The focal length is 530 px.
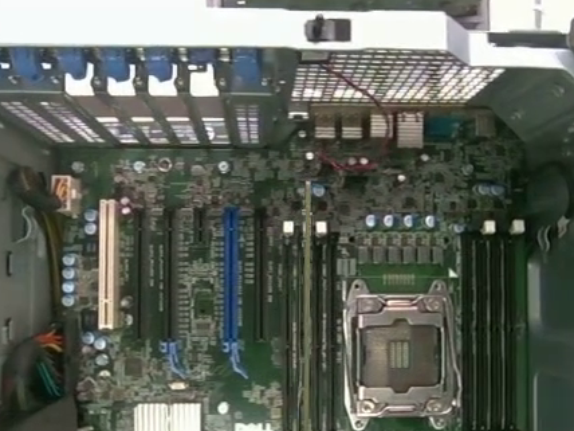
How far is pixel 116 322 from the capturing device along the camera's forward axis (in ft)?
1.129

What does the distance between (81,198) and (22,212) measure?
0.051 meters

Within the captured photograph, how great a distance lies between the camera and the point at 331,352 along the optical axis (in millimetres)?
352

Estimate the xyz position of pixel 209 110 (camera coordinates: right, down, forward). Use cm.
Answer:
(-4.2, -5.6, 29.2)

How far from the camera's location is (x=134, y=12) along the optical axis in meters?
0.222

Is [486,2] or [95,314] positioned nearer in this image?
[95,314]

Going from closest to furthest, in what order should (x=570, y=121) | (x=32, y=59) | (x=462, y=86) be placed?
(x=32, y=59), (x=570, y=121), (x=462, y=86)

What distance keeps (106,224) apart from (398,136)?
0.654 feet

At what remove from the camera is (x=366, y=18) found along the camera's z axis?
22.8 centimetres

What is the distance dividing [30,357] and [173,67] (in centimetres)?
17.9

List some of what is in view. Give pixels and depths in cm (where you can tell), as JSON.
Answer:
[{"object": "CPU socket", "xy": [401, 353], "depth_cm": 35.7}, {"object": "ram", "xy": [307, 340]}]

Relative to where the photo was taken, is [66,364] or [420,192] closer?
[66,364]

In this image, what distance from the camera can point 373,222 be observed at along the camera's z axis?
0.361m

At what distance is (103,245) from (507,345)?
0.929 feet

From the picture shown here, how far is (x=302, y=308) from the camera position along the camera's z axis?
0.358 meters

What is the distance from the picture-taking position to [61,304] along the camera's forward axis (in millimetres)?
351

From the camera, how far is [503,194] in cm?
37.5

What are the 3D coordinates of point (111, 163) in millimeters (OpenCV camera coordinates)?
(-121, -36, 367)
